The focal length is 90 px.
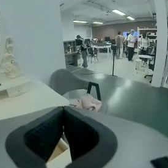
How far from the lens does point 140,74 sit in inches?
127.82

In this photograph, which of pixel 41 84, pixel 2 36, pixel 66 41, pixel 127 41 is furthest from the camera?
pixel 127 41

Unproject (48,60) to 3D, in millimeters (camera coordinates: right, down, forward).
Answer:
(-336, -216, 820)

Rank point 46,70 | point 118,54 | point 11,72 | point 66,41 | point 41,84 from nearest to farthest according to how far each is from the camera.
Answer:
point 11,72, point 41,84, point 46,70, point 66,41, point 118,54

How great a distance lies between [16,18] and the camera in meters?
0.46

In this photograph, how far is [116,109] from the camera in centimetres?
163.5

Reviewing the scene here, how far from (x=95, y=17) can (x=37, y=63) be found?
5760 mm

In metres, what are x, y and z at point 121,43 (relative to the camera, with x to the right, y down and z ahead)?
(2.102, -2.083, 4.692)

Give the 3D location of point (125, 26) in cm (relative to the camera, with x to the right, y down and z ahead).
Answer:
(267.8, -329.3, 485.1)

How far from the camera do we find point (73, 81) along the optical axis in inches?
41.15

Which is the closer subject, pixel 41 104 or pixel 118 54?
pixel 41 104

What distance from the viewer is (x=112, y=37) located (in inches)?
204.08

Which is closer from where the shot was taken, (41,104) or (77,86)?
(41,104)

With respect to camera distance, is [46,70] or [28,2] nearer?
[28,2]

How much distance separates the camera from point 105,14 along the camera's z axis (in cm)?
438.9

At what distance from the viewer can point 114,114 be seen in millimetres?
1542

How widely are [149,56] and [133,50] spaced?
162.8 cm

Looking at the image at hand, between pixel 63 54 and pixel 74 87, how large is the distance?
15.72 inches

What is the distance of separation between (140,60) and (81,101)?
146.88 inches

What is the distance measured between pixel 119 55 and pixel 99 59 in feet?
3.71

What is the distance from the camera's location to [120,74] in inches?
129.93

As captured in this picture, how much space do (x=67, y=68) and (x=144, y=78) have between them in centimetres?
273.1

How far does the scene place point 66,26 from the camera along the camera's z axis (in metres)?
3.79
